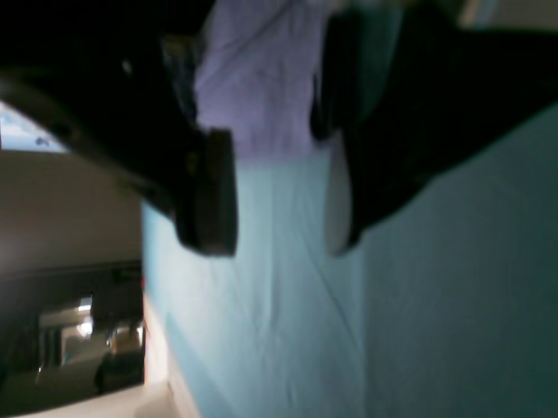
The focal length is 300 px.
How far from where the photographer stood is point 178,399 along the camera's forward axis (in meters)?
0.80

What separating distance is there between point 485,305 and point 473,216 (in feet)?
0.14

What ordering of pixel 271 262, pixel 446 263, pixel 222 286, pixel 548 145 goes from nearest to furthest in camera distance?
pixel 548 145
pixel 446 263
pixel 271 262
pixel 222 286

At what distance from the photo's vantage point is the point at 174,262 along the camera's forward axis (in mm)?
822

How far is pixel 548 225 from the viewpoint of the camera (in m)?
0.13

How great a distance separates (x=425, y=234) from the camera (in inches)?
6.86

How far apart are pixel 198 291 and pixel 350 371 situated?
0.44m

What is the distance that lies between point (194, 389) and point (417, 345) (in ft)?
2.01

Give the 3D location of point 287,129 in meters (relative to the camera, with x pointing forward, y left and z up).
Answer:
(0.296, -0.008, 0.080)

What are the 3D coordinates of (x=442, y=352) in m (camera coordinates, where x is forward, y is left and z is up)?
(0.170, -0.088, -0.078)

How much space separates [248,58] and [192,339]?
0.57 metres

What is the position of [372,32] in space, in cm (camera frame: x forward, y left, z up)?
(20.1, -6.1, 11.5)

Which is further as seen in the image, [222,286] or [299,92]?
[222,286]

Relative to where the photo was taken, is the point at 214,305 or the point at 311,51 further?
the point at 214,305

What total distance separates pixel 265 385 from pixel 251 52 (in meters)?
0.39

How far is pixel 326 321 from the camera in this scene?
10.03 inches

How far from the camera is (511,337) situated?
141mm

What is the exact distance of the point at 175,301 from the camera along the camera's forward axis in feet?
2.65

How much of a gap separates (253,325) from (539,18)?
374mm

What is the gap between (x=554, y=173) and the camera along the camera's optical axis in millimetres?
126

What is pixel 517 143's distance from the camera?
0.14m

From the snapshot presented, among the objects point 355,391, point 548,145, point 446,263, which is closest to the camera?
point 548,145
